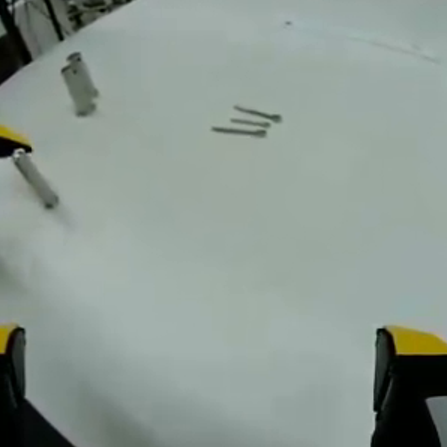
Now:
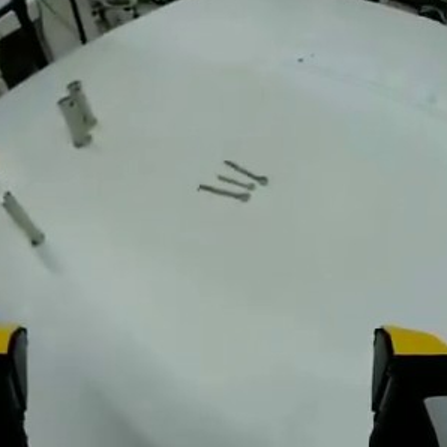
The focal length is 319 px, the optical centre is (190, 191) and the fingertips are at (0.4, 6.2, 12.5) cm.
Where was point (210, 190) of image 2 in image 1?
[224, 131]
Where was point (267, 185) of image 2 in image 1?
[281, 122]
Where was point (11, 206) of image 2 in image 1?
[25, 167]
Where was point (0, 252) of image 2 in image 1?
[12, 221]
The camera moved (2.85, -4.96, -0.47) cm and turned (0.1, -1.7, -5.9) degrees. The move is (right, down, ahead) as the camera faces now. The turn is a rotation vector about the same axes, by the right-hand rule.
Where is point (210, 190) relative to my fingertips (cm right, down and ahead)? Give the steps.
Match in image 1: (224, 131)
Lens distortion: small
Without the rotation = (224, 131) rotated by (-0.1, 1.7, 5.9) degrees = (240, 136)
Parallax in y = 136 - 190 = -54 px
Pixels from centre = 136 - 191 = -55 px
Depth = (focal length * move down - pixels from centre * move ahead) / parallax = (319 * (-4.96) - (-55) * (-0.47)) / (-54) = (-1582.24 - 25.85) / (-54) = -1608.09 / (-54) = 29.8 cm
Right of the camera = (x - centre x) * depth / focal length = (210 - 190) * 29.8 / 319 = 1.9 cm
Down from the camera = (y - centre y) * depth / focal length = (190 - 191) * 29.8 / 319 = -0.1 cm
From the fingertips = (right, down, depth) - fingertips = (1.9, -0.1, 29.8) - (0.4, 6.2, 12.5) = (1.5, -6.3, 17.3) cm
Between the fingers? no
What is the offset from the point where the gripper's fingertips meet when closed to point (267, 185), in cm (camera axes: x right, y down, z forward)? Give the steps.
Match in image 1: (281, 122)
Lens distortion: small
Without the rotation = (281, 122) rotated by (-0.1, 1.7, 5.9) degrees = (298, 132)
Parallax in y = 132 - 185 = -53 px
Pixels from centre = 132 - 191 = -59 px
Depth = (focal length * move down - pixels from centre * move ahead) / parallax = (319 * (-4.96) - (-59) * (-0.47)) / (-53) = (-1582.24 - 27.73) / (-53) = -1609.97 / (-53) = 30.4 cm
Right of the camera ≈ 7.5 cm
Down from the camera ≈ -0.6 cm
From the fingertips = (right, down, depth) - fingertips = (7.5, -0.6, 30.4) - (0.4, 6.2, 12.5) = (7.1, -6.8, 17.9) cm
Between the fingers? no
